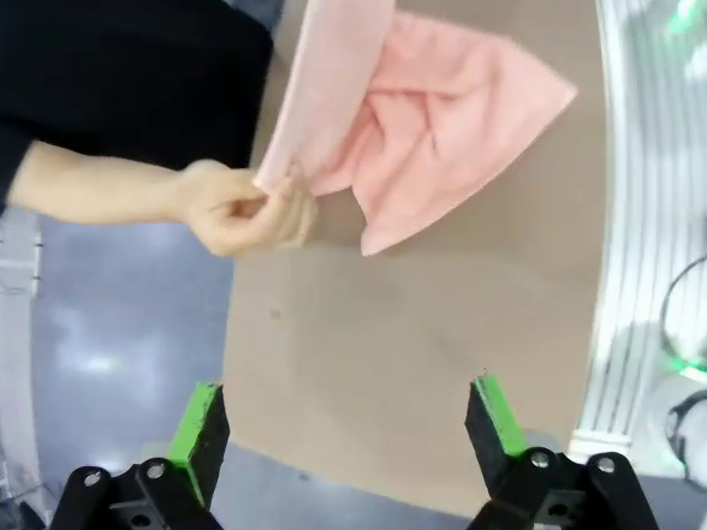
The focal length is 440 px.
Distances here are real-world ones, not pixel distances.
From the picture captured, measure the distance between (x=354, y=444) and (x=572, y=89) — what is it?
64.2 centimetres

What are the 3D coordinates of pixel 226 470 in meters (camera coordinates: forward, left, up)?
(1.848, 0.598, -0.970)

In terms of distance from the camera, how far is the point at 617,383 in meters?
0.624

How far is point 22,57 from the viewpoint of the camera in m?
0.381

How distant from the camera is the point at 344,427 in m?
0.664

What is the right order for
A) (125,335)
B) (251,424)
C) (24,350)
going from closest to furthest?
(251,424)
(125,335)
(24,350)

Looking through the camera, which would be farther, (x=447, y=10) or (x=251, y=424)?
(x=251, y=424)

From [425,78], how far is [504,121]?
0.455 feet

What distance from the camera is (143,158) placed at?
619 mm

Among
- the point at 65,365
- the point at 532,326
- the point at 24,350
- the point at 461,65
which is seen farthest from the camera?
the point at 24,350

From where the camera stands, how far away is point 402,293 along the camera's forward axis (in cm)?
64.1

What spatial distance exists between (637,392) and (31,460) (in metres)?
4.045

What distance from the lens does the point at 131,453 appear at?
211.3cm

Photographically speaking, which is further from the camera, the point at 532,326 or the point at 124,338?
the point at 124,338

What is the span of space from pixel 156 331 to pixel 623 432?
80.79 inches

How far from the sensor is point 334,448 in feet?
2.191

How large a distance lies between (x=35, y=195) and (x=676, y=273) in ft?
3.135

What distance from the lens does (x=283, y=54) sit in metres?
0.771

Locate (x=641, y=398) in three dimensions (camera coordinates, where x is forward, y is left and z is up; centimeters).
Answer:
(60.2, -48.7, -22.4)

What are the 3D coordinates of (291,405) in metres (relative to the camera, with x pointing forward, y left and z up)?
(0.704, 0.104, -0.236)

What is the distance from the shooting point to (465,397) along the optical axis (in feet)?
1.945

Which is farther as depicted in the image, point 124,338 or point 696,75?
point 124,338

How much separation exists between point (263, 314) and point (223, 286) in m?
1.224
